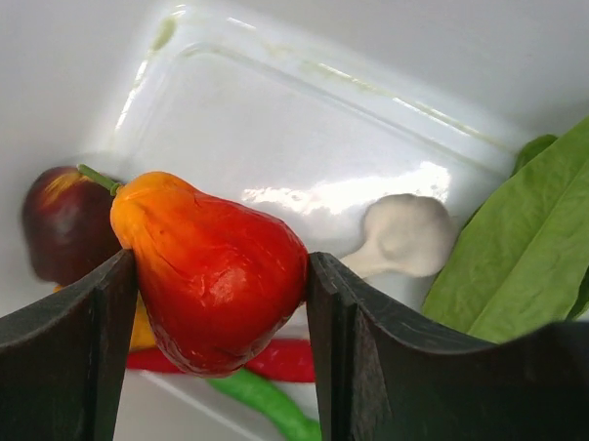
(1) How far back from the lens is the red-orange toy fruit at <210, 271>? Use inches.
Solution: 4.9 in
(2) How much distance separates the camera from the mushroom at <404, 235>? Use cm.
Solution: 28.0 cm
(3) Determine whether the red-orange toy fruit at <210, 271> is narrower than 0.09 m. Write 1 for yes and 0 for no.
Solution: 1
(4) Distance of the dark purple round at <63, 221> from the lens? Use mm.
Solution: 272 mm
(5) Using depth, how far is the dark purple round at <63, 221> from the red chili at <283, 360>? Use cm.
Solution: 17.4 cm
